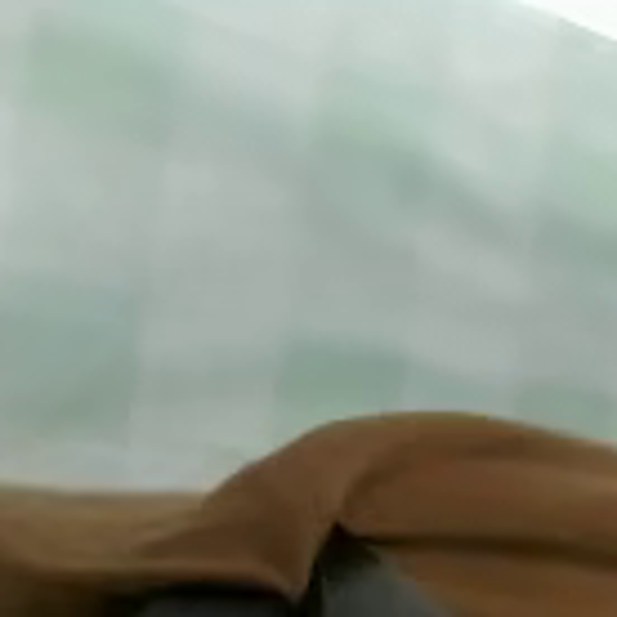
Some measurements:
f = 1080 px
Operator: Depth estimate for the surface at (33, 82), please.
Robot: ~27.0 cm
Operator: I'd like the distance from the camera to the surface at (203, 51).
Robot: ~29.0 cm
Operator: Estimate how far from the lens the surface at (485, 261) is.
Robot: ~32.5 cm
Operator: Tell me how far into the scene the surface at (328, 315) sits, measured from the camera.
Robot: ~30.1 cm
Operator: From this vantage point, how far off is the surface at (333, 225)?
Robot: ~30.3 cm
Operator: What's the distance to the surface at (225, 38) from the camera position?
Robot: ~29.3 cm
